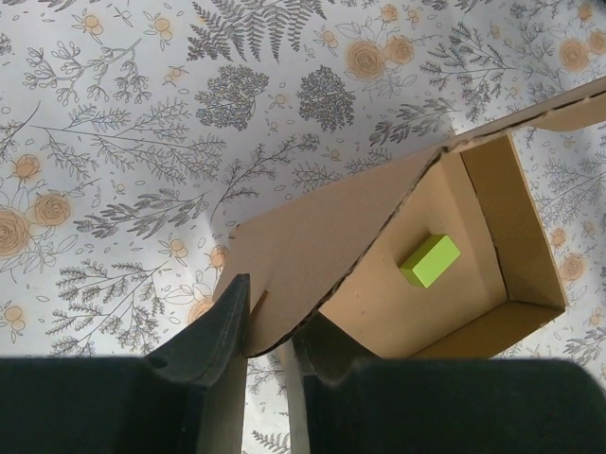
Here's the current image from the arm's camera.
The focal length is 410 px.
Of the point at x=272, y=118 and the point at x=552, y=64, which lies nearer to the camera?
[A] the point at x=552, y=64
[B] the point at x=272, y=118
B
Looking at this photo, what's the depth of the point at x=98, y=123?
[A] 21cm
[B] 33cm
B
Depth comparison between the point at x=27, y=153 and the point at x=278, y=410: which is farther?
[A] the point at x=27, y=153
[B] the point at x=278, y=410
B
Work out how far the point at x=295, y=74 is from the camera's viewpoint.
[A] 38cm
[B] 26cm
A
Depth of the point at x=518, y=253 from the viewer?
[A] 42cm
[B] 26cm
A
